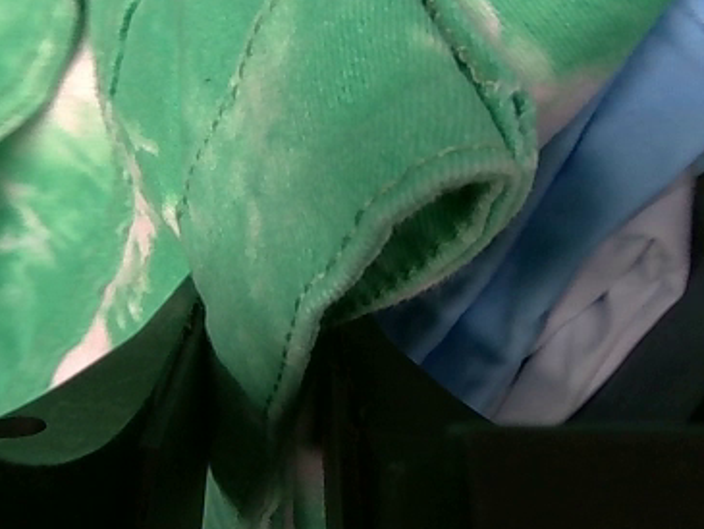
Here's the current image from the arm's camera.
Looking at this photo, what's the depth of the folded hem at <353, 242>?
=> 3.5 inches.
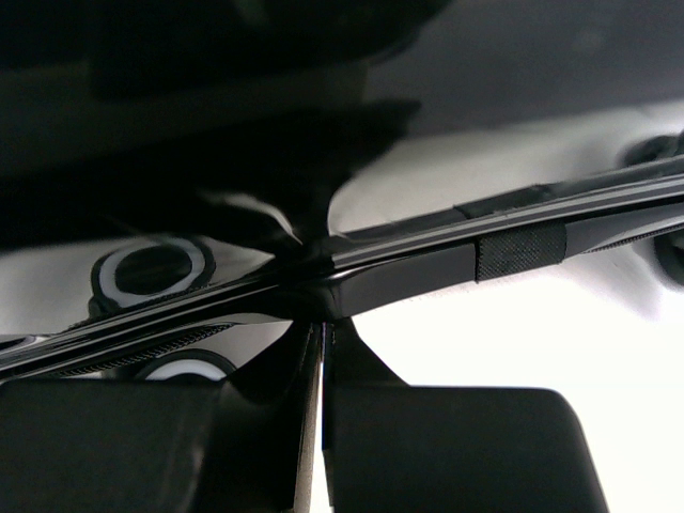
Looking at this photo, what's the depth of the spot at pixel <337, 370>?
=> 3.3 inches.
